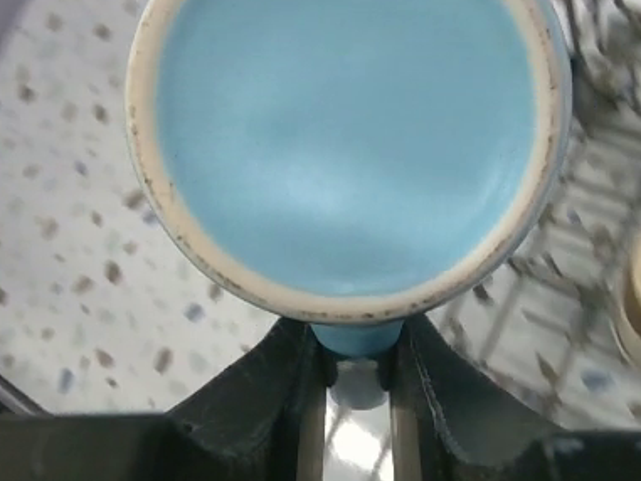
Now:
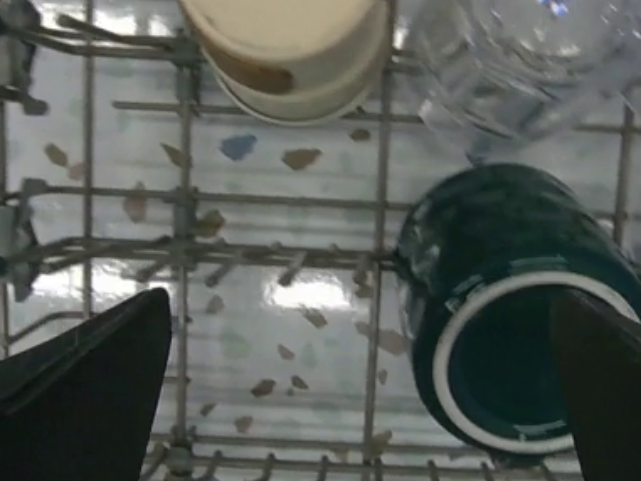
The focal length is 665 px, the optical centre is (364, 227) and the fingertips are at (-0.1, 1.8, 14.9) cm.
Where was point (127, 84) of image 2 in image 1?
[538, 303]
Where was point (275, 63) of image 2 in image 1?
out of view
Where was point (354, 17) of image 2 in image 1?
out of view
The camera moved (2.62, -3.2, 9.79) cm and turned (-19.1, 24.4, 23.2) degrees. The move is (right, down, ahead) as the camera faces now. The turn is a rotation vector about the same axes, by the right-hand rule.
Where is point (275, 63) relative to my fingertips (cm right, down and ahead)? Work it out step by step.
Match in image 1: out of view, so can't triangulate
Depth by eye ≈ 20.4 cm
Right of the camera = (x − centre x) × depth ÷ focal length = (275 − 364) × 20.4 ÷ 665 = -2.7 cm
Down from the camera = (y − centre y) × depth ÷ focal length = (63 − 227) × 20.4 ÷ 665 = -5.0 cm
From the fingertips = (right, down, depth) − fingertips = (-2.7, -5.0, 20.4) − (-0.1, 1.8, 14.9) = (-2.6, -6.8, 5.5) cm
Would the fingertips close on that exact spot? no
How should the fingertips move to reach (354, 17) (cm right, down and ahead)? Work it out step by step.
Match in image 1: out of view, so can't triangulate
Depth by eye ≈ 20.0 cm
Right of the camera = (x − centre x) × depth ÷ focal length = (354 − 364) × 20.0 ÷ 665 = -0.3 cm
Down from the camera = (y − centre y) × depth ÷ focal length = (17 − 227) × 20.0 ÷ 665 = -6.3 cm
From the fingertips = (right, down, depth) − fingertips = (-0.3, -6.3, 20.0) − (-0.1, 1.8, 14.9) = (-0.2, -8.1, 5.1) cm
Would the fingertips close on that exact spot? no
